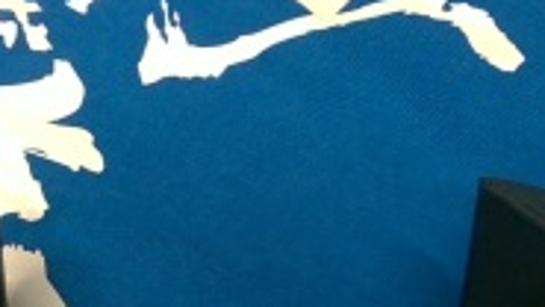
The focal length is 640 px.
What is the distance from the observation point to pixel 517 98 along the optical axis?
0.116 m

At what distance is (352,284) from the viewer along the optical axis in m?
0.093

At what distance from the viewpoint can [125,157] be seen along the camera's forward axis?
9.7 cm

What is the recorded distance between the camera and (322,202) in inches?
3.87

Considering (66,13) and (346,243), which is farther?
(66,13)

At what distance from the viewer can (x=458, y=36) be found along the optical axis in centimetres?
12.7

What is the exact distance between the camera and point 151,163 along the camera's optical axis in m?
0.097

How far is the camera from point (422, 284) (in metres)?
0.094

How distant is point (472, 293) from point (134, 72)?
2.54 inches

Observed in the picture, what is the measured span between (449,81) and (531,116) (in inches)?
0.56

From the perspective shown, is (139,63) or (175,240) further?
(139,63)

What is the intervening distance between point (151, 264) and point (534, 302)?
4.9 centimetres

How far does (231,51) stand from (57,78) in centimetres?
3.2

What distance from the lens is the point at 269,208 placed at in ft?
0.316

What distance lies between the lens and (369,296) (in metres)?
0.092

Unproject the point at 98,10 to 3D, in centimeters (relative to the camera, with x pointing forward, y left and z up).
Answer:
(13.4, 3.7, 3.1)

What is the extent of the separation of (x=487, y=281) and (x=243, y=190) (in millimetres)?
36

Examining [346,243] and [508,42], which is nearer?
[346,243]

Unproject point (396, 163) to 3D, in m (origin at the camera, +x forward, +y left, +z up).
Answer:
(0.103, -0.019, -0.002)

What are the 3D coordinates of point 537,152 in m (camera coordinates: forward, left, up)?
(0.109, -0.041, 0.000)
